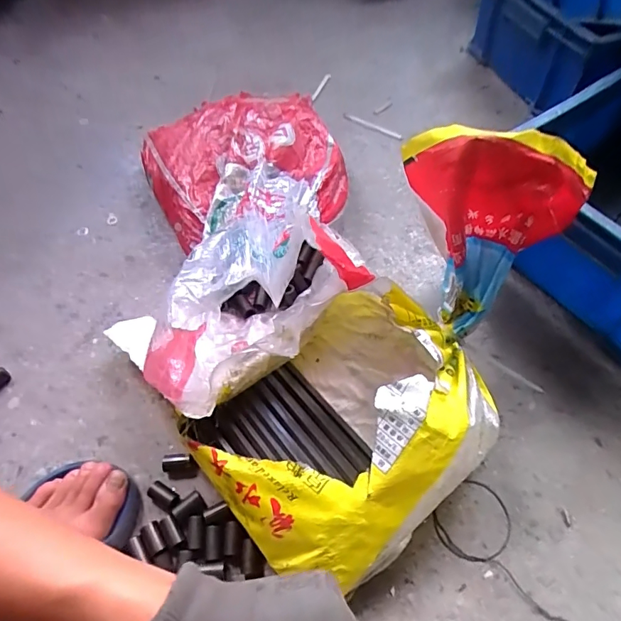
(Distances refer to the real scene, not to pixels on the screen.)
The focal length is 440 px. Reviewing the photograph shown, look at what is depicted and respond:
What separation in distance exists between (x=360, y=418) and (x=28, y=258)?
20.85 inches

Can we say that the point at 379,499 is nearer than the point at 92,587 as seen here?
No

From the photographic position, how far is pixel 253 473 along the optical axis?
392 mm

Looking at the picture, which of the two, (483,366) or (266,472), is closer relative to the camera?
(266,472)

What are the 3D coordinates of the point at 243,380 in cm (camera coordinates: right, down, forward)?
(-6.8, 7.0, 44.7)

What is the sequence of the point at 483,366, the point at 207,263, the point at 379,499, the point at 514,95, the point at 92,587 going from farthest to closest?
the point at 514,95, the point at 483,366, the point at 207,263, the point at 379,499, the point at 92,587

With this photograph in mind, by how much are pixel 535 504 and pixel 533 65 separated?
0.710 metres

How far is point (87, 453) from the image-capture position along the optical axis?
49.5 centimetres

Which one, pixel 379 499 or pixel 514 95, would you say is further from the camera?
pixel 514 95

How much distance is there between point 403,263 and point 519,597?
1.298 ft

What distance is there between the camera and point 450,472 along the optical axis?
379mm

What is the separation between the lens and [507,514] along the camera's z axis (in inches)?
17.41

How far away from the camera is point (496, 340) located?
548mm

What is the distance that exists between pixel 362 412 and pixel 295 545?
0.168 m

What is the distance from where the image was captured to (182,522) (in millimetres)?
447

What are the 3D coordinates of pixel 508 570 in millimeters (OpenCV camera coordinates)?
(186, 245, 419)

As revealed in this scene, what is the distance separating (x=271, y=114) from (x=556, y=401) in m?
0.528

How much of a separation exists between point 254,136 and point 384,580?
55.5 cm

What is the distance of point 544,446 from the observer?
0.479m

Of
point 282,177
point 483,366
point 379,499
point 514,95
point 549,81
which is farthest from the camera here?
point 514,95

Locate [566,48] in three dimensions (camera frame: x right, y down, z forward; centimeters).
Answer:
(39.6, -40.5, 68.7)

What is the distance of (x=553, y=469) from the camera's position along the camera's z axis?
0.466 meters

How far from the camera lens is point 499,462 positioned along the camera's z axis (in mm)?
470
